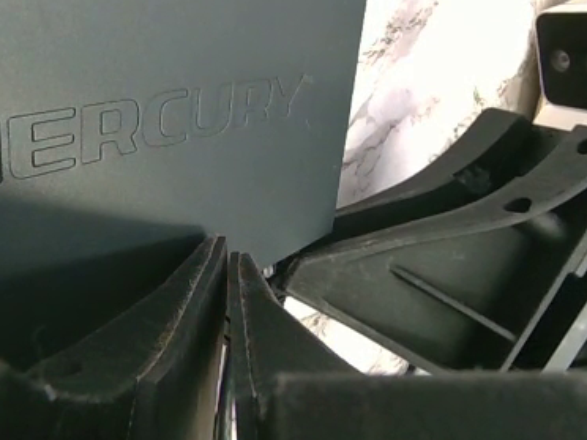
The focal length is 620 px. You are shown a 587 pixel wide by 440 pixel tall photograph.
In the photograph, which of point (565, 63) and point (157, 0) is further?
point (565, 63)

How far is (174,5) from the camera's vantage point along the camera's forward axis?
115mm

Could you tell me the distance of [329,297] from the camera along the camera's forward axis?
0.644ft

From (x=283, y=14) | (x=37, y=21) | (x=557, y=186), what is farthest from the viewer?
(x=557, y=186)

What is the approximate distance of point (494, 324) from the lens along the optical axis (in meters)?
0.21

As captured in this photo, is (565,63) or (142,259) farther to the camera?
(565,63)

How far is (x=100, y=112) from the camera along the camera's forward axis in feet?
0.36

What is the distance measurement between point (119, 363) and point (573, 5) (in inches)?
9.36

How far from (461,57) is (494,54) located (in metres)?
0.06

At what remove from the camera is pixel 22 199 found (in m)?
0.10

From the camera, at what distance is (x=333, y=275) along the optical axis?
19.4cm

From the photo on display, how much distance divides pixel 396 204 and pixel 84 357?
6.40 inches

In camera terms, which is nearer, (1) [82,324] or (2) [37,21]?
(2) [37,21]

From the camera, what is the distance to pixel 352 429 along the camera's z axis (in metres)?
0.03

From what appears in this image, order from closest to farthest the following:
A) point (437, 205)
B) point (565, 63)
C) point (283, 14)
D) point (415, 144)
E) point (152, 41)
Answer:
point (152, 41)
point (283, 14)
point (437, 205)
point (565, 63)
point (415, 144)

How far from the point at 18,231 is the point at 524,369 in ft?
0.55

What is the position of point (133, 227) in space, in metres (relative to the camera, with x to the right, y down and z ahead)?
(-0.034, 0.002, 0.128)

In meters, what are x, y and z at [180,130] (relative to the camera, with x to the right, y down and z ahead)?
(-0.024, -0.019, 0.129)

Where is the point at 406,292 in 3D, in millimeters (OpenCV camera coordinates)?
(36, 23, 204)

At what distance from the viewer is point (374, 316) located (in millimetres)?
203

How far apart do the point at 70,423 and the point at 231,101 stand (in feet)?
0.34

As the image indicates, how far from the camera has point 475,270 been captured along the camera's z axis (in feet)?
0.69

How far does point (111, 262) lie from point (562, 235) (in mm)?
147
